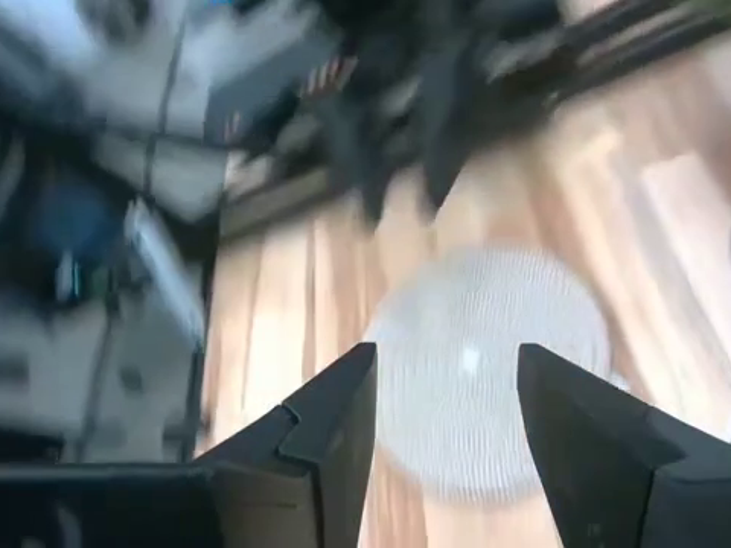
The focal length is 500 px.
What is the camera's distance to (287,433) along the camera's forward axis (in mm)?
67

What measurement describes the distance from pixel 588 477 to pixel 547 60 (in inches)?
9.10

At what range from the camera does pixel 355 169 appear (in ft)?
0.825

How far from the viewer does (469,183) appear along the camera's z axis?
0.464 meters

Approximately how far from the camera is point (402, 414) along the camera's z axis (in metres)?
0.381

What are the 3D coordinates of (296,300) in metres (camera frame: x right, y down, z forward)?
(-0.070, 0.027, 0.514)

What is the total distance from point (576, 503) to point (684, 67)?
454 mm

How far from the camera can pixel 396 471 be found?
1.222ft

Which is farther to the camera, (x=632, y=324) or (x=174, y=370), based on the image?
(x=174, y=370)

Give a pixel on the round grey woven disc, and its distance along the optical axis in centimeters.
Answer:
(483, 370), 36.5 centimeters

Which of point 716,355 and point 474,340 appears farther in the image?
point 474,340

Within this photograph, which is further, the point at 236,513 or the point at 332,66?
the point at 332,66

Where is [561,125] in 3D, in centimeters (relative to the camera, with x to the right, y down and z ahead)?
(17.8, -13.5, 43.9)

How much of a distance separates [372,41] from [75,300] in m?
0.598

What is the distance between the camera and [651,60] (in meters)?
0.417

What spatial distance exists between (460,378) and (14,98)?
439 millimetres

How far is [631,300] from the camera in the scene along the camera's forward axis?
33.7 centimetres

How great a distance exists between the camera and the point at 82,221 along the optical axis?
0.680 metres
